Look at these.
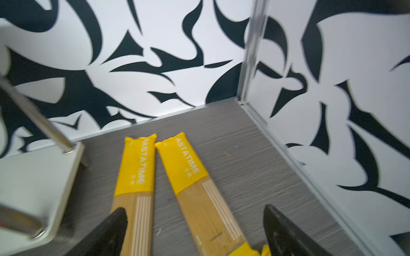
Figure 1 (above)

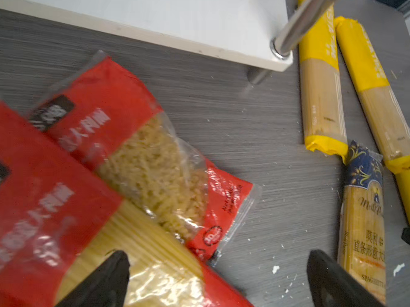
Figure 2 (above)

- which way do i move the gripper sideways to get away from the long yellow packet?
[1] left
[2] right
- 1
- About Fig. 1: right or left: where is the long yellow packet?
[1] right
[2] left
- 2
